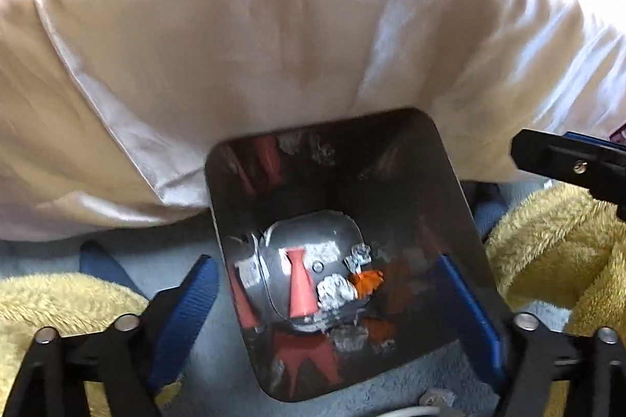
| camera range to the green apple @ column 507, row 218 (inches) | not in frame |
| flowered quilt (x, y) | not in this picture |
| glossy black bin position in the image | column 410, row 162 |
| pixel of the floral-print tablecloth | not visible |
